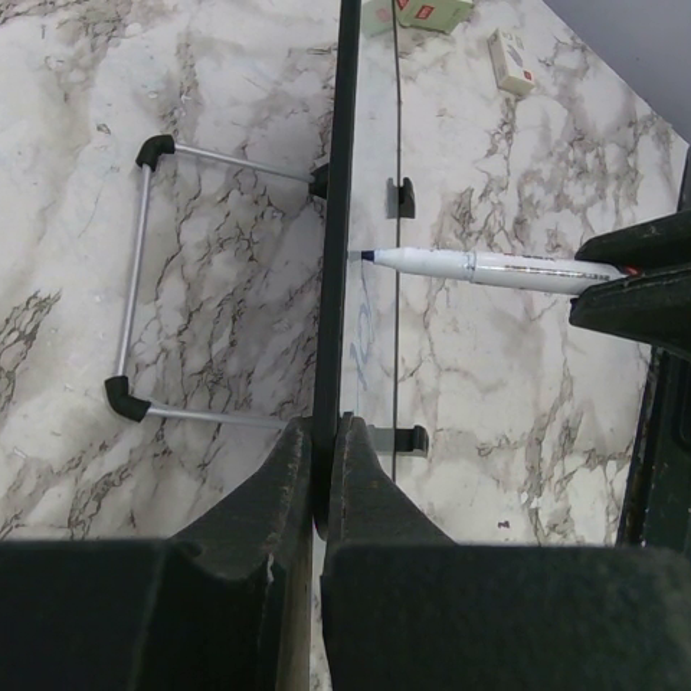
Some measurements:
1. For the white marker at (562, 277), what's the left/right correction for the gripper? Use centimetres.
6.6 cm to the right
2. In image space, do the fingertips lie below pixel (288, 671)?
no
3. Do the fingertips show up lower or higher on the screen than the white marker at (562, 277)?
lower
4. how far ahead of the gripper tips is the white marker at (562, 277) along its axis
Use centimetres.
5.0 cm
